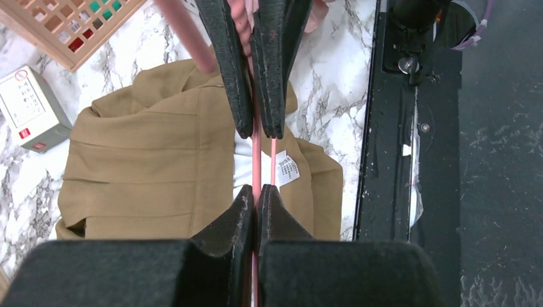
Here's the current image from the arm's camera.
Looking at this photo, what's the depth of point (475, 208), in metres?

0.348

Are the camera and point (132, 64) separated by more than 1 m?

no

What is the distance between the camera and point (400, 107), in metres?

0.392

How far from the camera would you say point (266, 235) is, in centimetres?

8.1

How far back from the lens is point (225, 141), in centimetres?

32.2

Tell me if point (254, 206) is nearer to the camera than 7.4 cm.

no

